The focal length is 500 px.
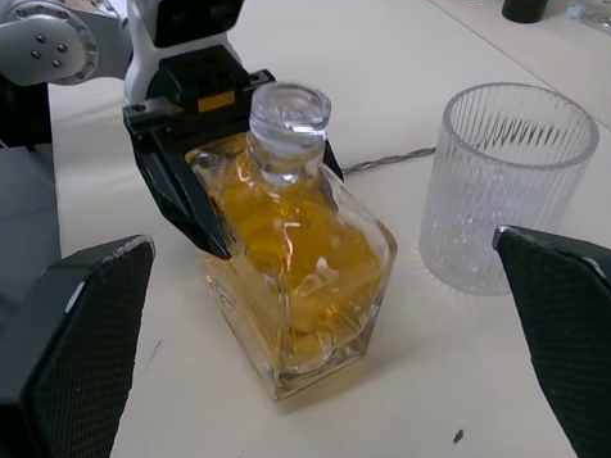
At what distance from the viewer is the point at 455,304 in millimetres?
286

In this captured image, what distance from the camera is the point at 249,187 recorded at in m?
0.201

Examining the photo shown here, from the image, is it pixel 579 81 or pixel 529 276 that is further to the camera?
pixel 579 81

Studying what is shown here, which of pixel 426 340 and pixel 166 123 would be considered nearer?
pixel 166 123

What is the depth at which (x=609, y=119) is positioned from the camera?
1.273 ft

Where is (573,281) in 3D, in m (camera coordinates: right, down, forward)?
(0.041, 0.008, 0.080)

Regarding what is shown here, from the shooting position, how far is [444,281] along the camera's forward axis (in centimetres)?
29.4

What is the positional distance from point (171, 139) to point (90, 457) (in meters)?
0.182

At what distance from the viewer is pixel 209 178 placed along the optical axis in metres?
0.216

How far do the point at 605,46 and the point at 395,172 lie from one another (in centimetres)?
26.2

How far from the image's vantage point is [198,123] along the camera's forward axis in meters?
0.240

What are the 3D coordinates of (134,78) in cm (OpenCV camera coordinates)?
(-8.5, -7.4, 24.2)

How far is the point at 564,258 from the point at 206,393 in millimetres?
206

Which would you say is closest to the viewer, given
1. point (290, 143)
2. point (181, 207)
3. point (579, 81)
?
point (290, 143)

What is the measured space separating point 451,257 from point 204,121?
148 mm

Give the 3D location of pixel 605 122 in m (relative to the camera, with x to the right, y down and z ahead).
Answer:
(0.225, -0.080, 0.387)

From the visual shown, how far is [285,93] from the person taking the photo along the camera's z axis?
0.607ft

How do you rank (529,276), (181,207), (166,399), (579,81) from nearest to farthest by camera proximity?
(529,276), (181,207), (166,399), (579,81)

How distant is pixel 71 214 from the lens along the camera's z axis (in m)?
0.324

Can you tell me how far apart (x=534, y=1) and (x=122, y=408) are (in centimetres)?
52.2

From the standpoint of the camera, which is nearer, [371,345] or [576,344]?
[576,344]

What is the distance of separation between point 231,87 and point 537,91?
15.3 cm

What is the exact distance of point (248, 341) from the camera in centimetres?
24.6
